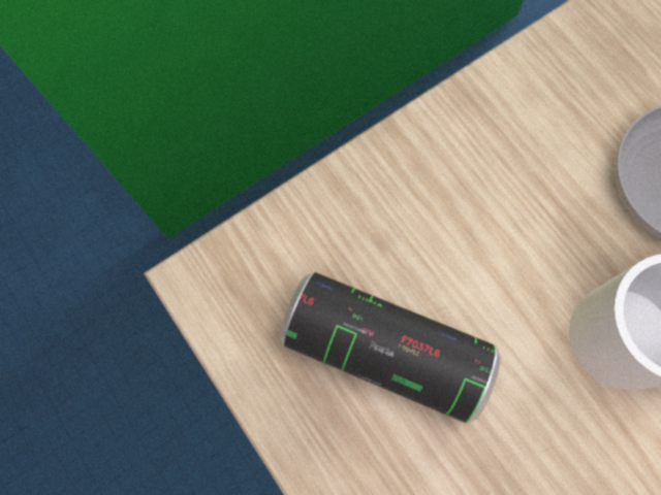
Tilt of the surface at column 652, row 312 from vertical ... 89°
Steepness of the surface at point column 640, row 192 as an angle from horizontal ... 0°
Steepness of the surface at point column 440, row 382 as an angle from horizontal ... 27°
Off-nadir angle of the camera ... 16°
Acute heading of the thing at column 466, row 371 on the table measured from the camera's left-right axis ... 23°
